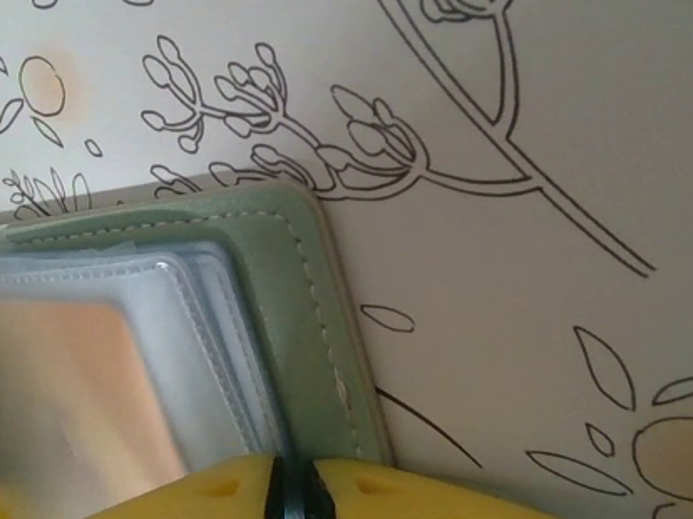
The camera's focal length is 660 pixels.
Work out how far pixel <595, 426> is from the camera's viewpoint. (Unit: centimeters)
7.4 centimeters

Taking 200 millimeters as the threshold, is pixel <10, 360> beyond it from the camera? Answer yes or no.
no

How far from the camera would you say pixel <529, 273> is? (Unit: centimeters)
7.0 centimeters

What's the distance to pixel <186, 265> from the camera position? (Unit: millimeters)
85 millimeters

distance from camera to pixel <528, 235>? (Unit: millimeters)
69 millimeters

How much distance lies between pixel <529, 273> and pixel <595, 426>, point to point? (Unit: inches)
0.7 inches

